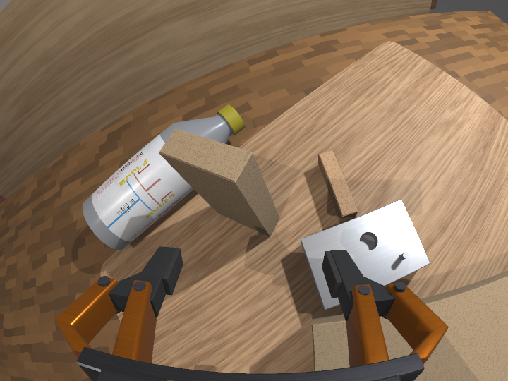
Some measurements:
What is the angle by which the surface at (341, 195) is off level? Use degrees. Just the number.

0

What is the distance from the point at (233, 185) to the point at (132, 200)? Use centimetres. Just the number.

12.3

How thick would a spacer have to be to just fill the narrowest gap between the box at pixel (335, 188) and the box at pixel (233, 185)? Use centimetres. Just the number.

5.1

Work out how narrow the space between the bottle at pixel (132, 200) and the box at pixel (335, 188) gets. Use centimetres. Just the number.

7.8

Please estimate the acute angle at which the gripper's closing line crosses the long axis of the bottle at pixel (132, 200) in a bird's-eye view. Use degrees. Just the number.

38

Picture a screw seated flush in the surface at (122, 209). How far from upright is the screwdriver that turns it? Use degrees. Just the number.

44

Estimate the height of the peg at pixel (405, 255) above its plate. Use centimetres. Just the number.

1.1

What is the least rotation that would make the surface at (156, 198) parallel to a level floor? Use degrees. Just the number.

68

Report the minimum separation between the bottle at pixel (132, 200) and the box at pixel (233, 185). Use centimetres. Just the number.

1.7

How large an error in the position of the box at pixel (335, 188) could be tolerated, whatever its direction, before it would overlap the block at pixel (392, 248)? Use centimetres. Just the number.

0.5

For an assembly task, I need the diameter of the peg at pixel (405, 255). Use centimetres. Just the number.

0.5

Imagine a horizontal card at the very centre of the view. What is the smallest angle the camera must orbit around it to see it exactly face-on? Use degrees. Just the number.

28

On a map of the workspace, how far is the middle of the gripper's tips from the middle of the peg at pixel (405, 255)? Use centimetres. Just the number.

9.8

